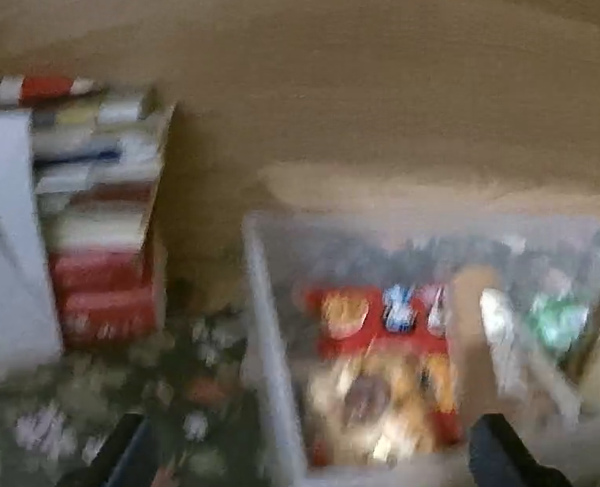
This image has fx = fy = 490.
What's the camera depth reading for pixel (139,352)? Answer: 24.0 centimeters
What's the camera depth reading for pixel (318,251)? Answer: 27.4 centimeters
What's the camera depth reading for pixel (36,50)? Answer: 25.5 centimeters
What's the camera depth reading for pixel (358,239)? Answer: 27.3 centimeters
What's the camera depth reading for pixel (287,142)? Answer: 33.1 centimeters
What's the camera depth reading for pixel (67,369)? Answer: 21.1 centimeters
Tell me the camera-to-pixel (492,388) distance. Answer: 20.5 centimeters
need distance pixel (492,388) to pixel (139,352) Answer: 17.7 centimeters
